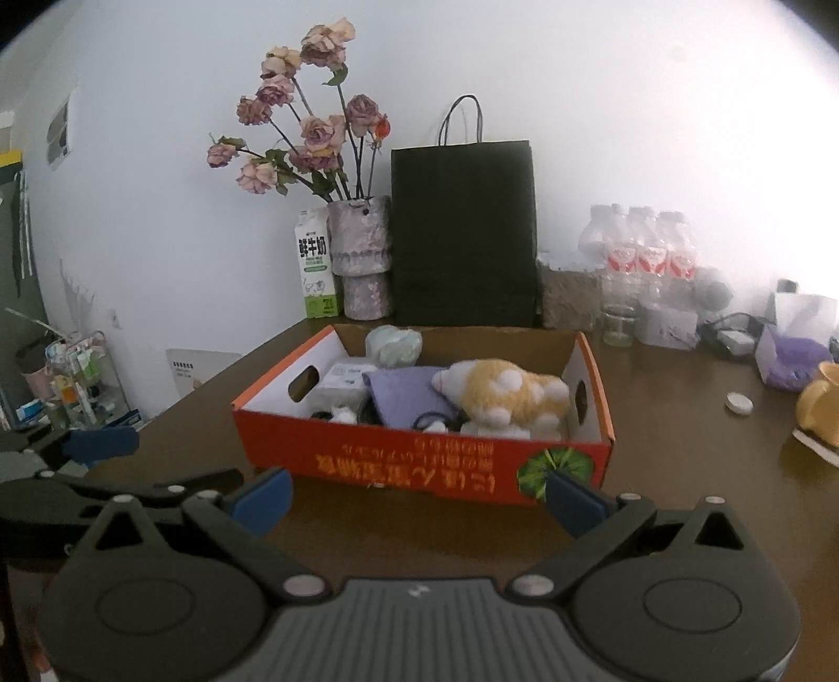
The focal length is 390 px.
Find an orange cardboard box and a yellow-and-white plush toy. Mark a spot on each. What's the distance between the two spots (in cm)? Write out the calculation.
Orange cardboard box: pixel (447, 465), depth ≈ 29.6 cm
Yellow-and-white plush toy: pixel (499, 396), depth ≈ 32.4 cm
Offset across the image ≈ 6.9 cm
Depth offset = 32.4 - 29.6 = 2.8 cm
Total distance = √(offset across the image² + depth offset²) = √(6.9² + 2.8²) = 7.4 cm
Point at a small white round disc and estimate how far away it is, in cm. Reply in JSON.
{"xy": [738, 403], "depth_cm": 38.0}
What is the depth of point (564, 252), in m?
0.668
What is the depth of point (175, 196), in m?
0.919
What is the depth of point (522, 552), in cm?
26.1
